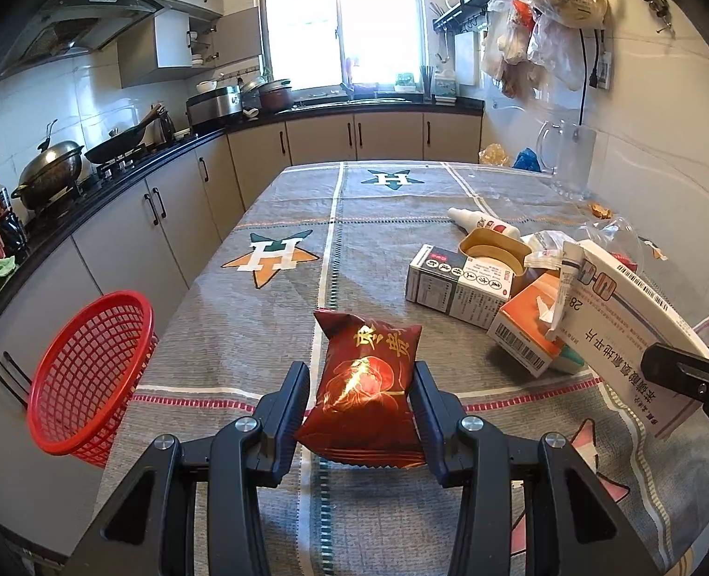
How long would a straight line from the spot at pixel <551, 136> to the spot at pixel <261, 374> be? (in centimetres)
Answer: My estimate is 61.7 cm.
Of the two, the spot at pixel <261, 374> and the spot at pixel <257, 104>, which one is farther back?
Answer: The spot at pixel <257, 104> is more distant.
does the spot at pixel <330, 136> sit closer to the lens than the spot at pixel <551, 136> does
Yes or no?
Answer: no
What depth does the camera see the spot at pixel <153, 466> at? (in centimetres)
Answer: 5.2 cm.
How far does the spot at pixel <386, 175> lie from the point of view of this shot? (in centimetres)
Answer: Roughly 47.9 cm from the viewpoint.
